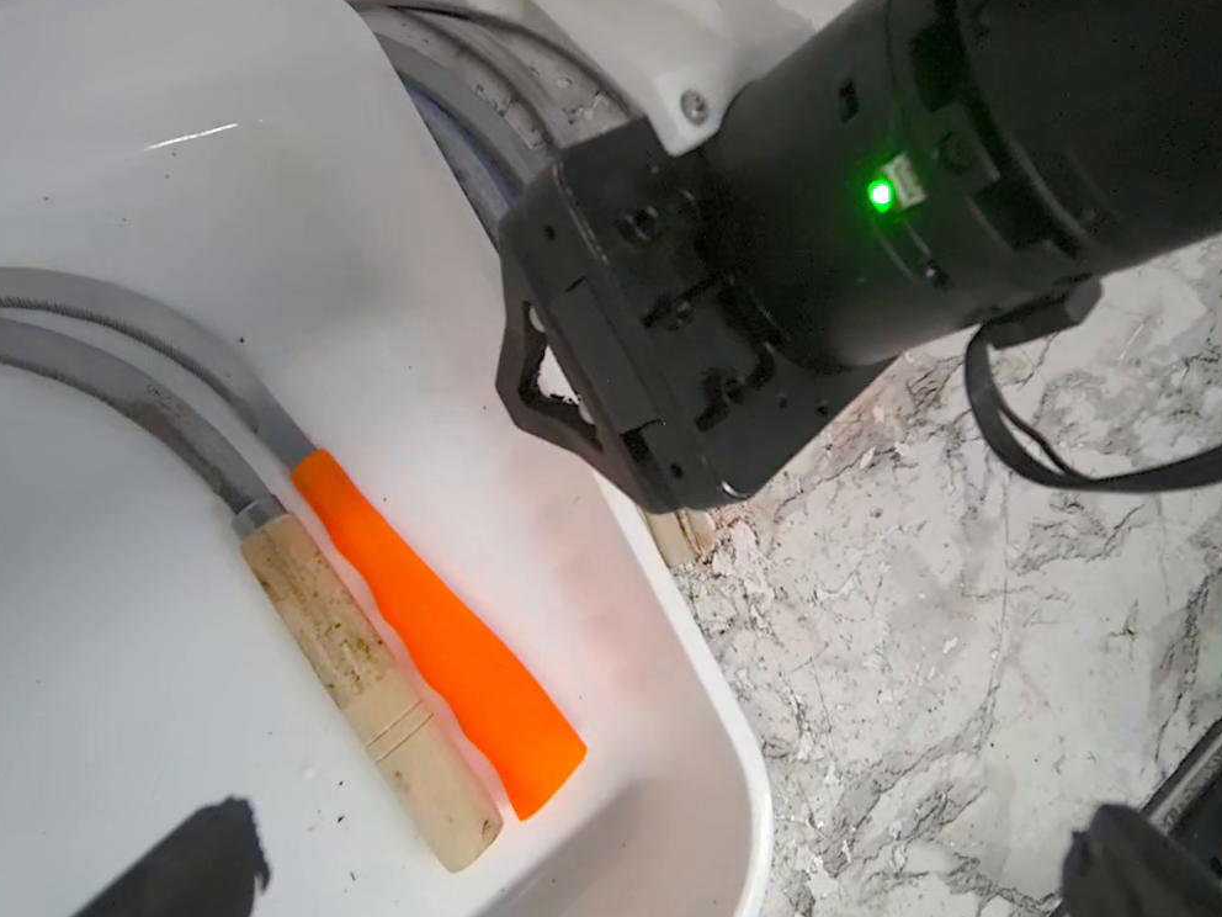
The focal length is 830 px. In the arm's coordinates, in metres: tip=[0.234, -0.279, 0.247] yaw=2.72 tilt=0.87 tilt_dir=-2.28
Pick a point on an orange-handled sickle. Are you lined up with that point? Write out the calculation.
Orange-handled sickle: at (509, 717)
Where the gripper would land, going straight down: (449, 739)
Gap right in the picture: about 0.021 m
Gap up in the picture: about 0.006 m
Picture right, in the arm's axes = (cos(yaw), sin(yaw)) = (cos(2.72), sin(2.72)) = (-0.912, 0.409)
Picture up, in the arm's axes = (-sin(yaw), cos(yaw)) = (-0.409, -0.912)
Move = gap right * picture right + gap up * picture up = 0.021 * (-0.912, 0.409) + 0.006 * (-0.409, -0.912) = (-0.022, 0.003) m
New position = tip + move = (0.234, -0.279) + (-0.022, 0.003) = (0.212, -0.276) m
Length of the move = sqrt((-0.022)^2 + 0.003^2) = 0.022 m
Lined up (within 0.02 m)? 0.022 >= 0.02, so no
